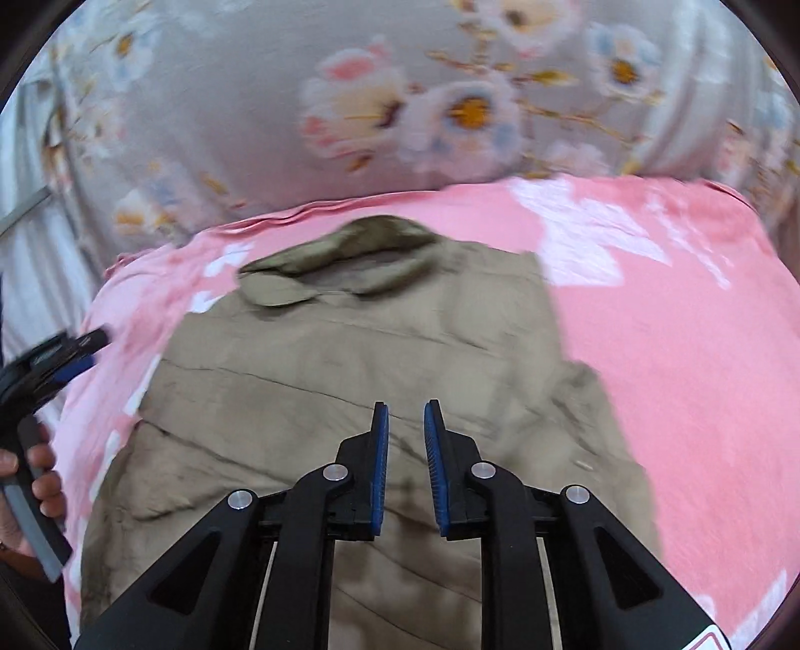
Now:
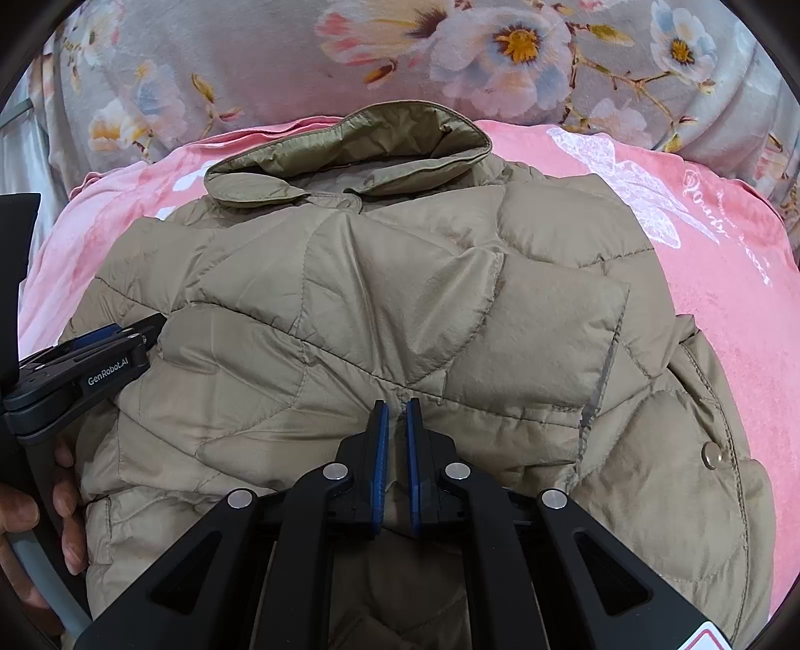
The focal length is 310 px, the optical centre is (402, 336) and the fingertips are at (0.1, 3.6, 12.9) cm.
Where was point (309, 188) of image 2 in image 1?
[318, 284]
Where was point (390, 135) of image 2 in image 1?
[370, 238]
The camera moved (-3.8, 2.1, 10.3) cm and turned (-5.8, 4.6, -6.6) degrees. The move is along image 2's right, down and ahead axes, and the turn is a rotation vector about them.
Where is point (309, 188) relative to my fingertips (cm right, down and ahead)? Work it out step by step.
Same point in image 1: (318, 284)
Lens distortion: too large to triangulate
Estimated depth ≈ 23.7 cm
Right of the camera ≈ -8.0 cm
Down from the camera ≈ -12.8 cm
Offset = (right, down, depth) - fingertips = (-8.0, -12.8, 23.7) - (0.1, 3.6, 12.9) = (-8.1, -16.4, 10.8) cm
Between the fingers? no
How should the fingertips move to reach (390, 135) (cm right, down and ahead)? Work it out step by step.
Same point in image 1: (370, 238)
Lens distortion: too large to triangulate
Estimated depth ≈ 22.6 cm
Right of the camera ≈ -1.0 cm
Down from the camera ≈ -17.3 cm
Offset = (right, down, depth) - fingertips = (-1.0, -17.3, 22.6) - (0.1, 3.6, 12.9) = (-1.1, -20.9, 9.7) cm
Between the fingers? no
